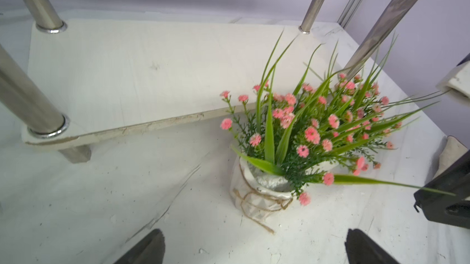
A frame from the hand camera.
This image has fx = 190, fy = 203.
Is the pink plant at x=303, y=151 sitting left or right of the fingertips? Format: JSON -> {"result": "right"}
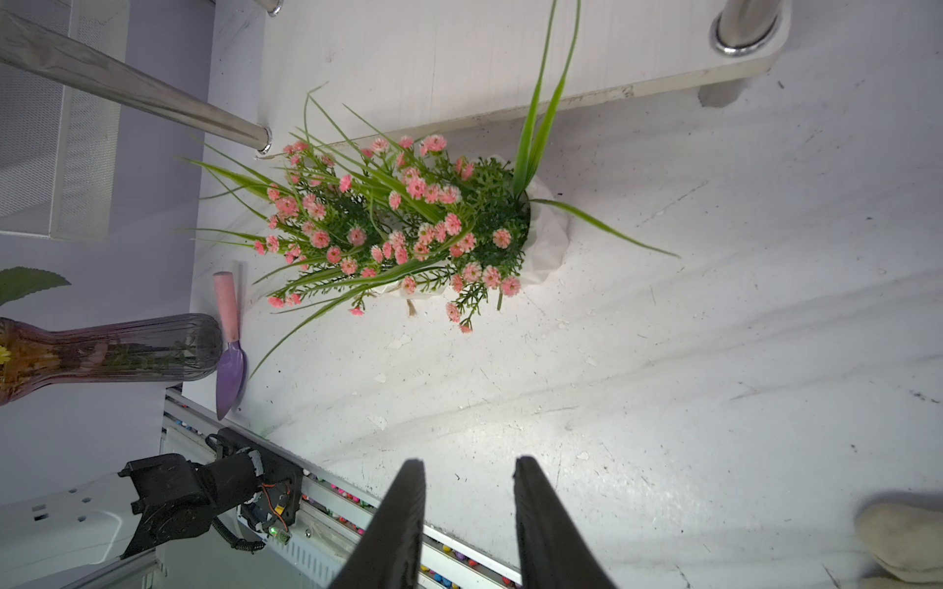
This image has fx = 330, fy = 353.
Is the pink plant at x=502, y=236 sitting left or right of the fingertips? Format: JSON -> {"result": "right"}
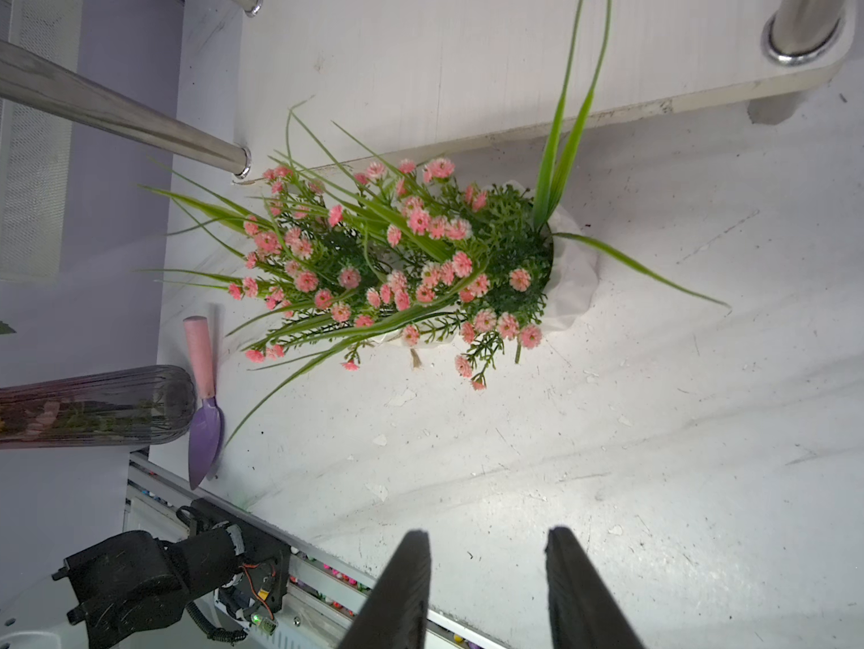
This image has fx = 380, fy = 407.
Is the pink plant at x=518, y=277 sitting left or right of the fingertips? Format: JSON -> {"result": "right"}
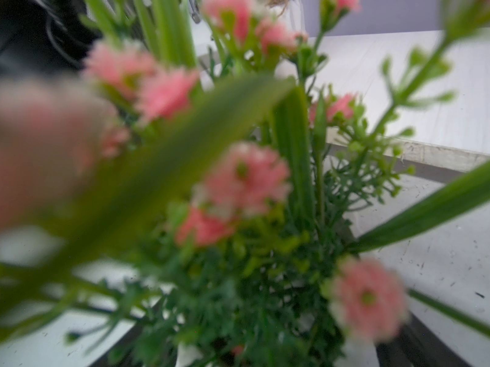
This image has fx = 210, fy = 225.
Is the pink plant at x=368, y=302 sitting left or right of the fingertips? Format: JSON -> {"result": "right"}
